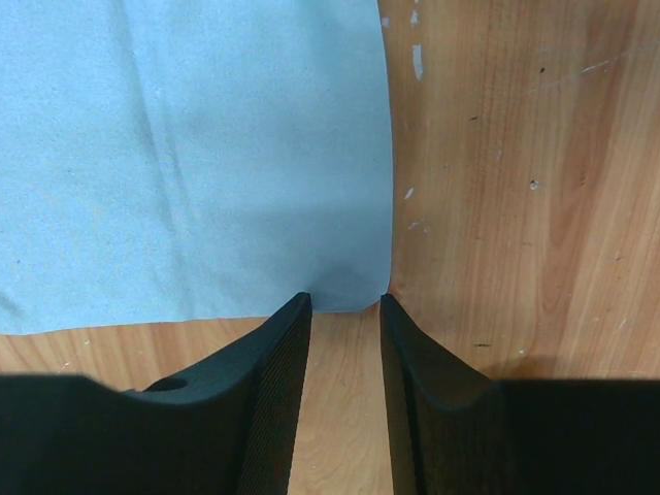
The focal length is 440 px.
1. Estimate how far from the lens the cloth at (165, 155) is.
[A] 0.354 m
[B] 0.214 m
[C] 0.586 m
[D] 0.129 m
[D] 0.129 m
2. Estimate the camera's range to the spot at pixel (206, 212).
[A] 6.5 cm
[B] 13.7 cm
[B] 13.7 cm
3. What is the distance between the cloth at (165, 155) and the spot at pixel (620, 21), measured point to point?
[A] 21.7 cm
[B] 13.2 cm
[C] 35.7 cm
[B] 13.2 cm
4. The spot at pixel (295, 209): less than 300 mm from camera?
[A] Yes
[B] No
[A] Yes
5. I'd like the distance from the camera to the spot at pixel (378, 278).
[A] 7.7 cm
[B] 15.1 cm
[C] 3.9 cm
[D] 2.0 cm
[B] 15.1 cm
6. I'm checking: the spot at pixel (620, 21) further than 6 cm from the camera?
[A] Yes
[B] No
[A] Yes
